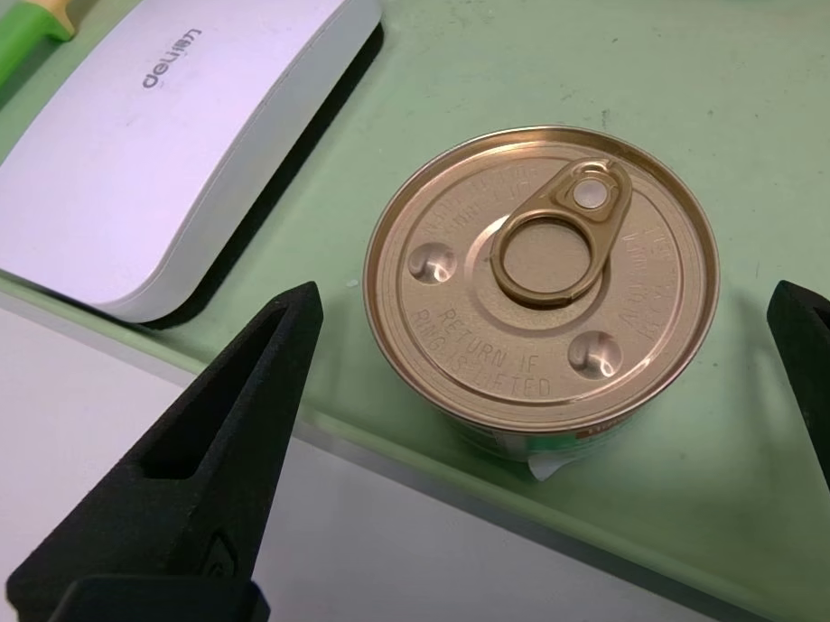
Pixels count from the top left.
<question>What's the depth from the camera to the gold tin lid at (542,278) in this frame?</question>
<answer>4.2 in</answer>
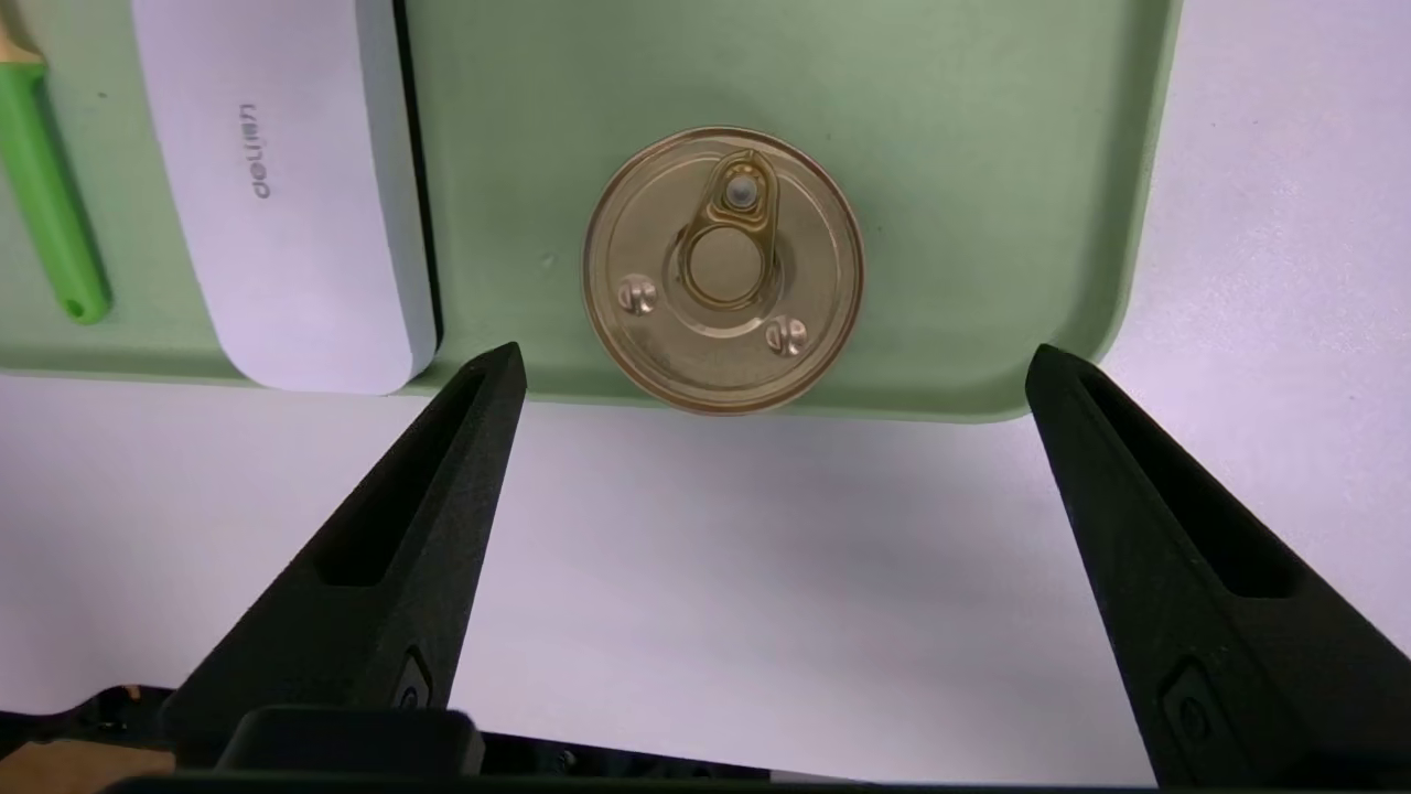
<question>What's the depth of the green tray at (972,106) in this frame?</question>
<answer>7.0 in</answer>
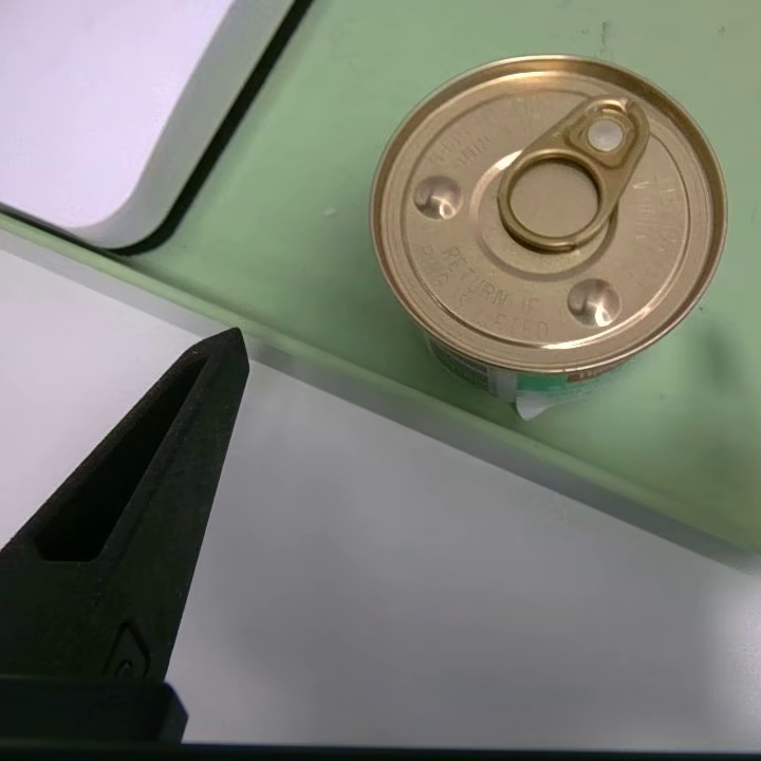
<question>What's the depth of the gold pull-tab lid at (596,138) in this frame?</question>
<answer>4.9 in</answer>
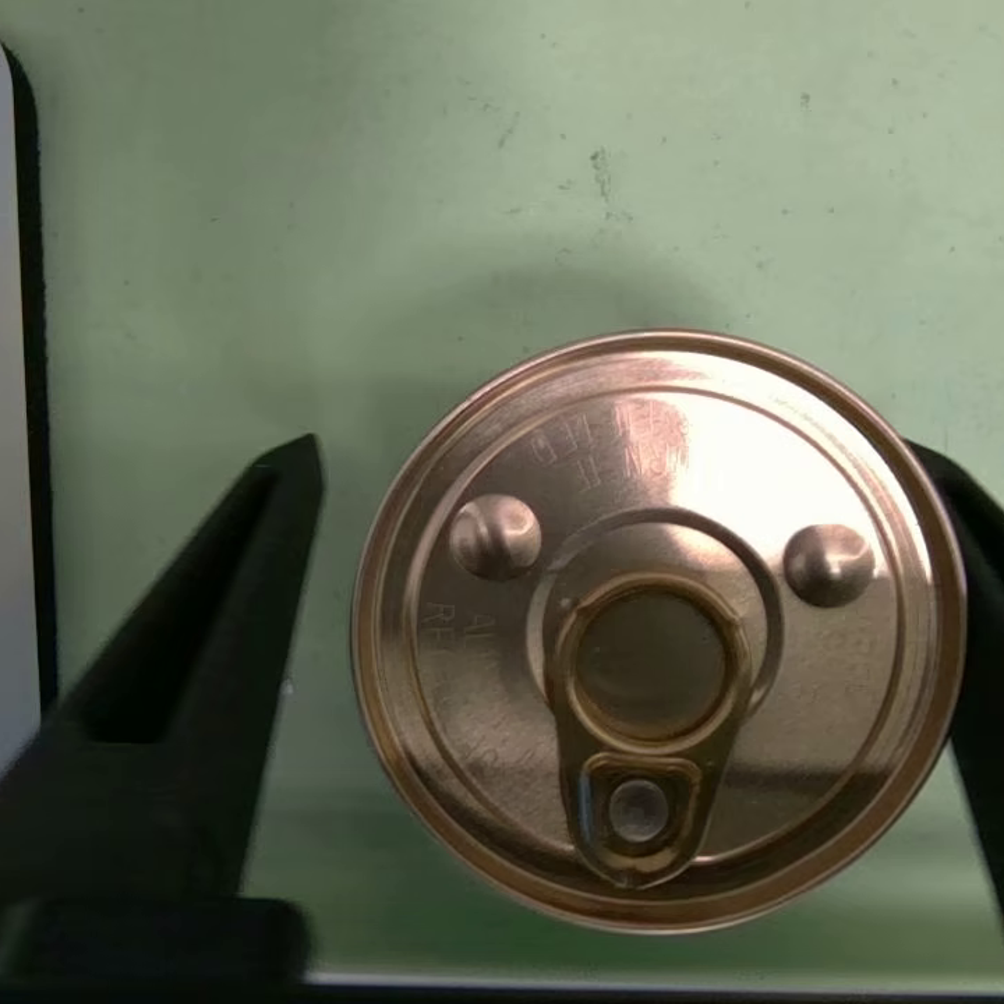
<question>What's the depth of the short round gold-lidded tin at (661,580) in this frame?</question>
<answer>3.8 in</answer>
